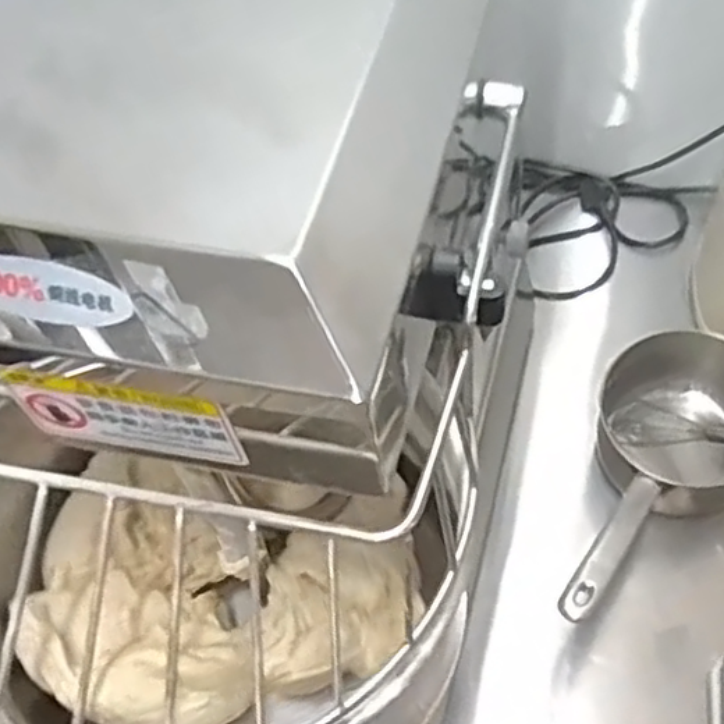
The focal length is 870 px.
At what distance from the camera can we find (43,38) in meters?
0.401

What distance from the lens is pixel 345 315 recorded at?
32.2 centimetres

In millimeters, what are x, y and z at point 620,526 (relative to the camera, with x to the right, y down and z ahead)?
(204, 131, 653)

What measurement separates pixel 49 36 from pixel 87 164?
2.98 inches

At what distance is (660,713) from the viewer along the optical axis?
675mm

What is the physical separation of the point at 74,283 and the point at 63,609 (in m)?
0.292

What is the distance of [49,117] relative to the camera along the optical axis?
14.73 inches

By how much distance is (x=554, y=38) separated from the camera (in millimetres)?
937

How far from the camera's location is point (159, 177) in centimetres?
35.3

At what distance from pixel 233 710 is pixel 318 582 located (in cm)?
10.1

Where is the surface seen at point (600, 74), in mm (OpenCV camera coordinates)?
(255, -292, 943)

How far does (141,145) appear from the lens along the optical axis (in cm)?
36.3

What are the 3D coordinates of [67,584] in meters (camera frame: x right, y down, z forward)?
(-0.180, 0.142, 0.561)

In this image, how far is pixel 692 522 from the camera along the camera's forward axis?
0.763m

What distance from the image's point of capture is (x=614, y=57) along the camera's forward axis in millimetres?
930
